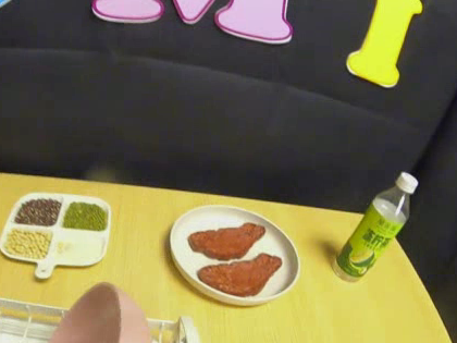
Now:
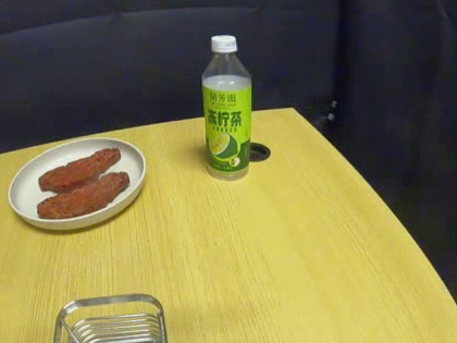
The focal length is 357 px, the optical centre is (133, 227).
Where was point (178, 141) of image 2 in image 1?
[304, 230]
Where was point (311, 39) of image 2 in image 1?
[406, 153]
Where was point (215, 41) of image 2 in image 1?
[403, 180]
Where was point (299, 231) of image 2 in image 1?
[394, 337]
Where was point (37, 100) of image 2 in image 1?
[176, 141]
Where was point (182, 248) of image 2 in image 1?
[325, 341]
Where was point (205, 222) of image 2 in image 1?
[337, 320]
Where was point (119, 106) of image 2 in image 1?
[243, 169]
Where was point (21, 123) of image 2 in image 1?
[148, 157]
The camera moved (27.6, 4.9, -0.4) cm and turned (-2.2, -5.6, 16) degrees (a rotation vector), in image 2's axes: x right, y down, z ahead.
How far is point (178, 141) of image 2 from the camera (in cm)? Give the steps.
In image 1: (304, 230)
Lens distortion: too large to triangulate
Estimated depth ≈ 55.7 cm
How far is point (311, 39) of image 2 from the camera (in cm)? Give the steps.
In image 1: (406, 153)
Lens distortion: too large to triangulate
Estimated depth ≈ 63.6 cm
